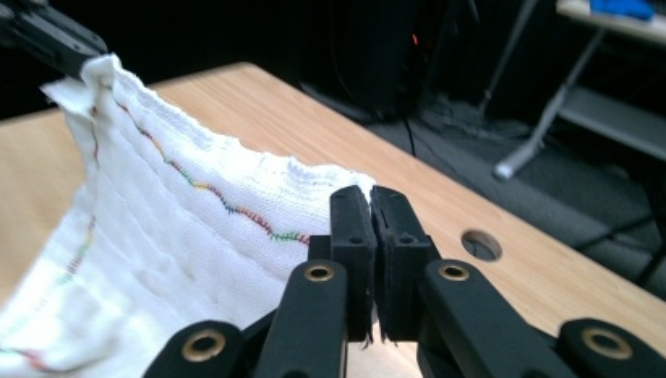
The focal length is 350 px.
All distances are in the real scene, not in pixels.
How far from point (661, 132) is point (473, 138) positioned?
0.82 metres

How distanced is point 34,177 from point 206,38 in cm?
81.6

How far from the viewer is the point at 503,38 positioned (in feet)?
6.20

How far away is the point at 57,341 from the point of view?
0.25 metres

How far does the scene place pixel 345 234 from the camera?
3.16 inches

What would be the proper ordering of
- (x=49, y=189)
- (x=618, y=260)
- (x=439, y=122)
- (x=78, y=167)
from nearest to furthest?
(x=49, y=189) → (x=78, y=167) → (x=618, y=260) → (x=439, y=122)

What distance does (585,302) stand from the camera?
0.37 meters

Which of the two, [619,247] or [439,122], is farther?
[439,122]

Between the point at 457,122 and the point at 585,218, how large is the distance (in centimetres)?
83.1

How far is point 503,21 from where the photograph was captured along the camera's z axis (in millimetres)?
1848

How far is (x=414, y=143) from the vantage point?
71.58 inches

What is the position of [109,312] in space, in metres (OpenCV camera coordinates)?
(-0.167, 0.092, 0.262)

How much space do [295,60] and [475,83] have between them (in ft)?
4.09

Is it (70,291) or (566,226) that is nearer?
(70,291)

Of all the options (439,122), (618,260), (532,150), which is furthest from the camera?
(439,122)

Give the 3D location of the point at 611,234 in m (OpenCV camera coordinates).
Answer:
(0.903, 0.147, 1.124)

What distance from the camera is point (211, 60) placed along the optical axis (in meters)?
1.13

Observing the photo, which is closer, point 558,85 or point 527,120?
point 558,85

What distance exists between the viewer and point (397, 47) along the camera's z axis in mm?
1443

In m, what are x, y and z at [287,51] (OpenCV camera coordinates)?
(-0.171, -0.521, 1.330)

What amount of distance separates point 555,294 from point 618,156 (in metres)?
2.03

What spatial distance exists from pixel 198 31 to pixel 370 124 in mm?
1029

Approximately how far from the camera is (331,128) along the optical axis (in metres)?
0.56
